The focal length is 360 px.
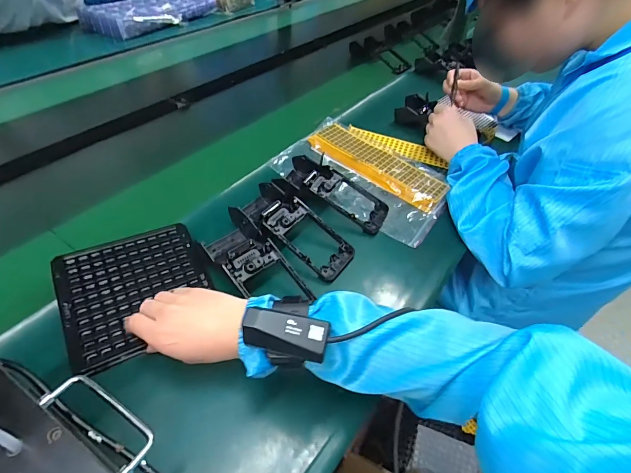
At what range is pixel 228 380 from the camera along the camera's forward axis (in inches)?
15.28

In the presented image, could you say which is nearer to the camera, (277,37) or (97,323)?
(97,323)

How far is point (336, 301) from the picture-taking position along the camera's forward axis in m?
0.330

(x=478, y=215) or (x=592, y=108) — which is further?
(x=478, y=215)

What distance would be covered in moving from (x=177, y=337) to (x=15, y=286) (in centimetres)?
26.9

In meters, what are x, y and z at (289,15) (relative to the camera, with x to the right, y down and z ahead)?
(-0.100, -0.857, 1.403)

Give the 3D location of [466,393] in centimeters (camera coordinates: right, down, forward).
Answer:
(11.5, 11.9, 27.6)

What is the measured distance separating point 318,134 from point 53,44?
3.251 ft

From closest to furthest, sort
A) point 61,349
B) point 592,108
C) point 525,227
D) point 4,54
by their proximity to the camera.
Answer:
point 61,349 → point 592,108 → point 525,227 → point 4,54

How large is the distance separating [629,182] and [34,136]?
1319 mm

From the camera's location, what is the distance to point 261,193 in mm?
567

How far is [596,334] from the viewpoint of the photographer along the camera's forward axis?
1415 mm

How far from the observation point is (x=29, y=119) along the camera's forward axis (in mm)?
1000

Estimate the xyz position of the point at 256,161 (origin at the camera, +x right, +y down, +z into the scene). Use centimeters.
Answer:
(-11.3, -14.3, 69.4)

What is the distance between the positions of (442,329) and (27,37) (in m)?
1.407

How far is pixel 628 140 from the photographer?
1.385ft

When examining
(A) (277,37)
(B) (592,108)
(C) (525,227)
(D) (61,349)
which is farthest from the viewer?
(A) (277,37)

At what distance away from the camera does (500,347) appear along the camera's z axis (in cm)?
26.2

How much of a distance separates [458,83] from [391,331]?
641 millimetres

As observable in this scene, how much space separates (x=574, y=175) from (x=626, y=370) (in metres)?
0.298

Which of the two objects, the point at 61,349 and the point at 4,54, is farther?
the point at 4,54

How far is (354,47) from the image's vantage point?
3.491 feet

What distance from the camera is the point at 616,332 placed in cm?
137.2
